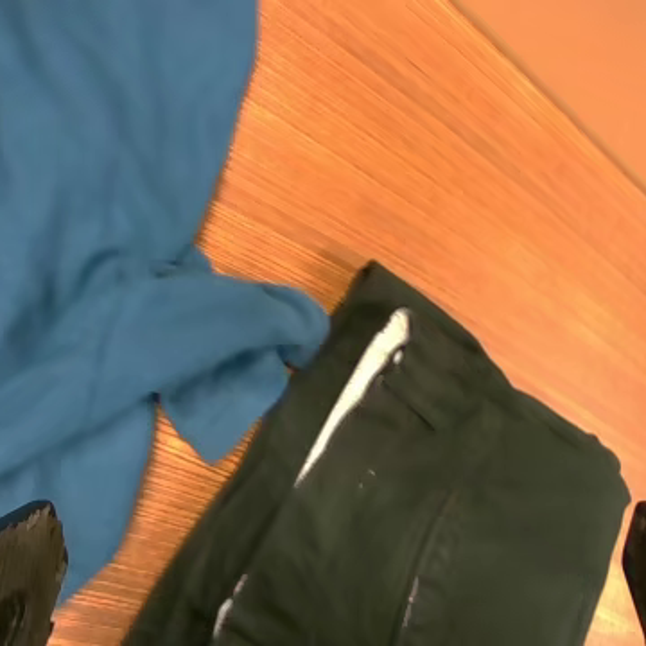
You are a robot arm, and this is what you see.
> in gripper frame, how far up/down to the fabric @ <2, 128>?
1.5 in up.
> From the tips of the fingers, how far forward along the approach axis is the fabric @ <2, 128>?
7.4 in.
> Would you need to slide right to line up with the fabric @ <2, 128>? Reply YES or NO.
NO.
